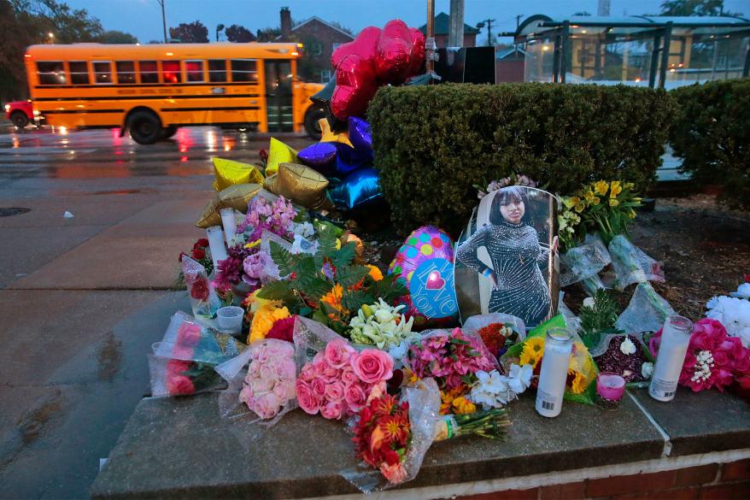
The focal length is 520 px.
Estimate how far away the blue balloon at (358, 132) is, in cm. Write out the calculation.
Endpoints: (360, 117), (360, 150)
Physical span ≈ 27.8 cm
Span in pixels = 150 - 117 = 33 px
Depth = focal length * physical span / span in pixels = 520 * 27.8 / 33 = 438.1 cm
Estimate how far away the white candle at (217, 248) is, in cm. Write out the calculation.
Endpoints: (206, 228), (215, 271)
Physical span ≈ 28.5 cm
Span in pixels = sqrt((215 - 206)^2 + (271 - 228)^2) = 44 px
Depth = focal length * physical span / span in pixels = 520 * 28.5 / 44 = 336.8 cm
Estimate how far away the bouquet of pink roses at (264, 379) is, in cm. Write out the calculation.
Endpoints: (267, 339), (267, 420)
Physical span ≈ 30.1 cm
Span in pixels = 420 - 339 = 81 px
Depth = focal length * physical span / span in pixels = 520 * 30.1 / 81 = 193.2 cm
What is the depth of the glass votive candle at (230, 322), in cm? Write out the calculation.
Endpoints: (230, 305), (230, 334)
Physical span ≈ 14.6 cm
Span in pixels = 334 - 305 = 29 px
Depth = focal length * physical span / span in pixels = 520 * 14.6 / 29 = 261.8 cm
